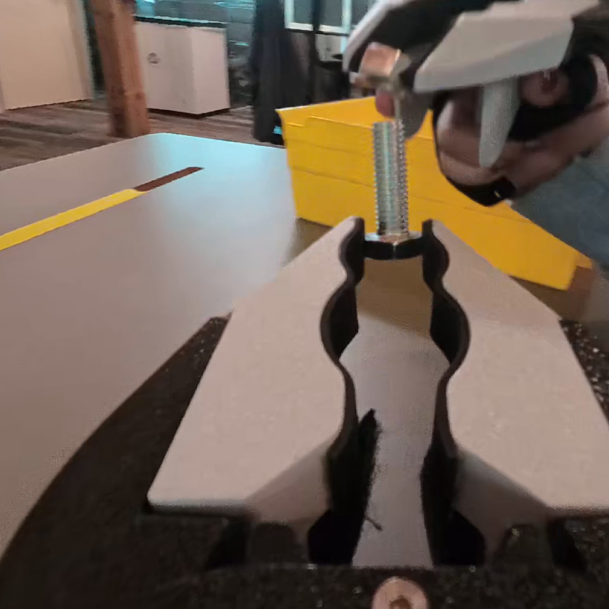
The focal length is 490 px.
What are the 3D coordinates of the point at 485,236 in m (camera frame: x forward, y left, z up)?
(0.375, -0.150, 0.056)

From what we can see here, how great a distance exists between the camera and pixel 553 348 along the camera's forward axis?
82 millimetres

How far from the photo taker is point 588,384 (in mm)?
74

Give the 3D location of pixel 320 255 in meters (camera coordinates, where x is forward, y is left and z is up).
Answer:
(0.115, -0.005, 0.012)

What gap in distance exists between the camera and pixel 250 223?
1.565ft

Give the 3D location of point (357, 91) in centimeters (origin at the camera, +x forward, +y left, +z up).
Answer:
(295.4, -35.3, 134.7)

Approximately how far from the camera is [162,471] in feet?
0.24

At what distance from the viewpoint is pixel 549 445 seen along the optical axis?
0.219 feet

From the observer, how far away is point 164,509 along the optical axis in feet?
0.23

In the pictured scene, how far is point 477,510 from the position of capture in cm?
7.1

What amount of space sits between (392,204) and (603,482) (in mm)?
88

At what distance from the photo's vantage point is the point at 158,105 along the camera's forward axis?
4.62m

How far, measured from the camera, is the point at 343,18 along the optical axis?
174.1 centimetres
